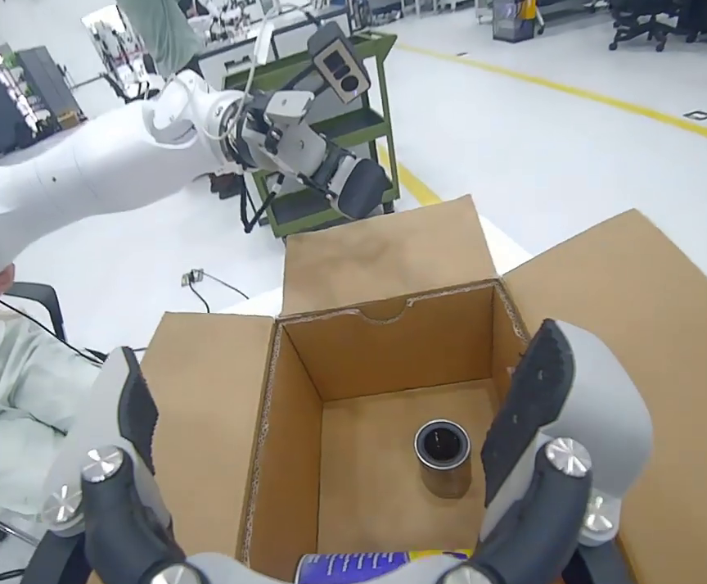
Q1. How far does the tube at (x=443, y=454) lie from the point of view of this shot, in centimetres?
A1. 37.7 centimetres

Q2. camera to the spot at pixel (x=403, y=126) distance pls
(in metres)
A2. 3.074 metres

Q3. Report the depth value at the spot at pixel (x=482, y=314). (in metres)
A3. 0.417 metres

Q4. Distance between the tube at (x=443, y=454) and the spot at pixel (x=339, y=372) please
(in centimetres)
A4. 15.9 centimetres

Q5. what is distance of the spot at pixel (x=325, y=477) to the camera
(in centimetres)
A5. 43.0 centimetres

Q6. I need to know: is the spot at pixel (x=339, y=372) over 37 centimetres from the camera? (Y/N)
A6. Y

